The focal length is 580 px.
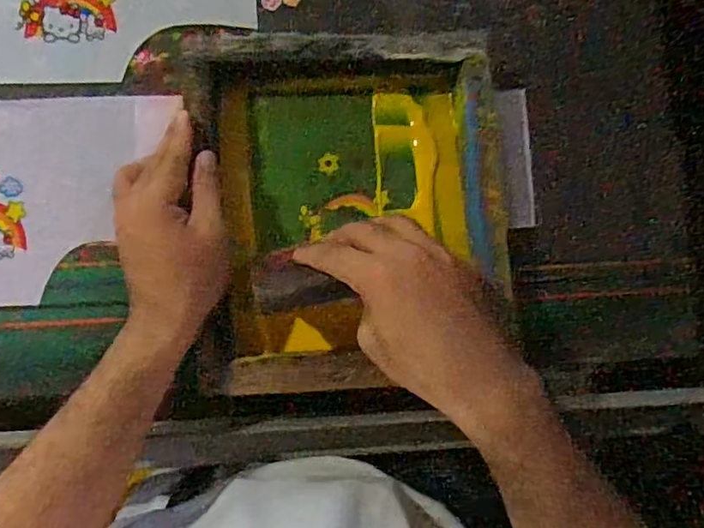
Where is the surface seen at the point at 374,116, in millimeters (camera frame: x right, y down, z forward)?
(19, -125, 496)

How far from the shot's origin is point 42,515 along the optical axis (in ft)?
1.083

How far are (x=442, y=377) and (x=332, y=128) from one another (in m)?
0.247

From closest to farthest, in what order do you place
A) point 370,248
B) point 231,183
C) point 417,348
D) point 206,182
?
point 417,348, point 370,248, point 206,182, point 231,183

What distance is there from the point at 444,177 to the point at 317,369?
0.195m

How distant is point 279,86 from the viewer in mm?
476

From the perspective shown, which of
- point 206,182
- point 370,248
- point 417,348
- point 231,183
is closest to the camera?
point 417,348

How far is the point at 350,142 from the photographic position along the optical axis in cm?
49.4

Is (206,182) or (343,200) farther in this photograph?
(343,200)

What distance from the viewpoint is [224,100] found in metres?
0.468

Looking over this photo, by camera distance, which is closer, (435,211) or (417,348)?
(417,348)

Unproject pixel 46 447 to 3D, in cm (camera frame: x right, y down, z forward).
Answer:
(-18.8, 11.3, 34.8)

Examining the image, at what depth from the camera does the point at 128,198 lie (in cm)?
41.5

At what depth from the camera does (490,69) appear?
46.8 centimetres

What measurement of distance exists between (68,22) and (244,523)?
42.1cm

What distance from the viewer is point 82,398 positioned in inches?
14.43

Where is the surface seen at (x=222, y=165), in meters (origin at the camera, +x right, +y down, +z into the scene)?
(-0.106, -0.081, 0.473)

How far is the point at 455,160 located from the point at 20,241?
1.197 ft

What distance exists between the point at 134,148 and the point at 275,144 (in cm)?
11.9

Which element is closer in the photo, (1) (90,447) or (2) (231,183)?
(1) (90,447)

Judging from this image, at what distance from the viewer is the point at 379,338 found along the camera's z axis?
0.356m

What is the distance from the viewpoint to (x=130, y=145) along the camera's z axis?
479 millimetres

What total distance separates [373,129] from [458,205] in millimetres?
96
